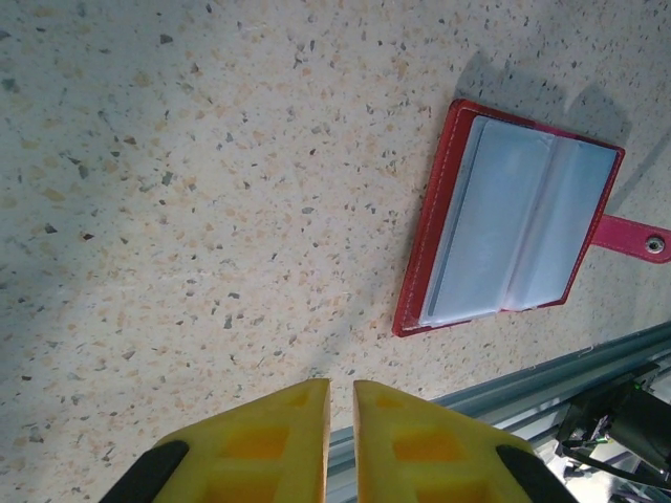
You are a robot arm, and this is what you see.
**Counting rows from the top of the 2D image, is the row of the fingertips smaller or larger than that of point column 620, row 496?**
smaller

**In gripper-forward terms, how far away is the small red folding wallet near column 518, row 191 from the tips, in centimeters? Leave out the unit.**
11.7

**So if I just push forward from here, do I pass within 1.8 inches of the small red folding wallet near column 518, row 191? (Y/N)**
N

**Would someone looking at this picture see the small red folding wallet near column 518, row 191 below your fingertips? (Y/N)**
N

